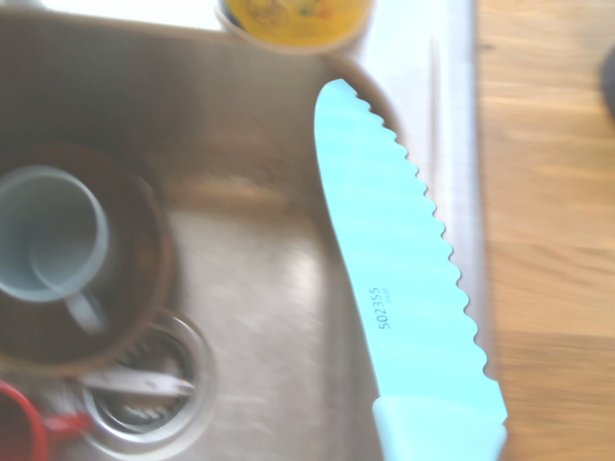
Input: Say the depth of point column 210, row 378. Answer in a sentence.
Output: Its depth is about 48.7 cm.
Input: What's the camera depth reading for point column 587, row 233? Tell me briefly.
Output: Somewhere near 46.3 cm.
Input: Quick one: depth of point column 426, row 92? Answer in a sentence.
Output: The depth is 42.9 cm.
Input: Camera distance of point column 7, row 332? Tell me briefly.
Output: Around 46.0 cm.
